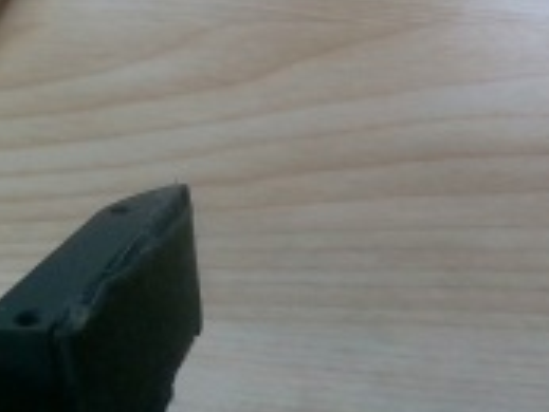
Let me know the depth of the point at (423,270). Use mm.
132 millimetres

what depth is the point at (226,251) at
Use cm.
14.5 centimetres

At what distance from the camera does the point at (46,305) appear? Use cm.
7.1 centimetres

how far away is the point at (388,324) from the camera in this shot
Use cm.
12.7 centimetres

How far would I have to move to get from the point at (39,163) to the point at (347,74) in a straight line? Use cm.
7.5 centimetres

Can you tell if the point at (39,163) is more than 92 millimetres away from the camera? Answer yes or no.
Yes

